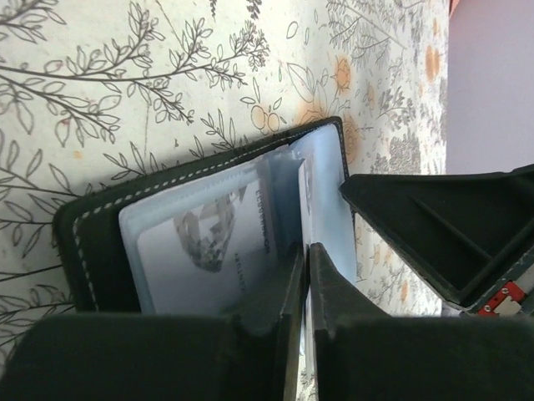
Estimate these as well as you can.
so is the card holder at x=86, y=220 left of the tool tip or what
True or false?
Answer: true
